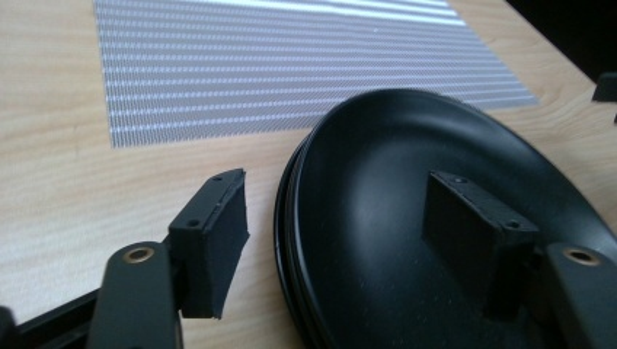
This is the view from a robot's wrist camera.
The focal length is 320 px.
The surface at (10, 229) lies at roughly 14.2cm from the camera.
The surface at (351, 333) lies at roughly 14.3cm from the camera.
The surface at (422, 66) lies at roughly 34.3cm from the camera.
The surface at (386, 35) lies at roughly 35.4cm from the camera.
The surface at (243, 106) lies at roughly 22.7cm from the camera.
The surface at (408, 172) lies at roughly 20.6cm from the camera.
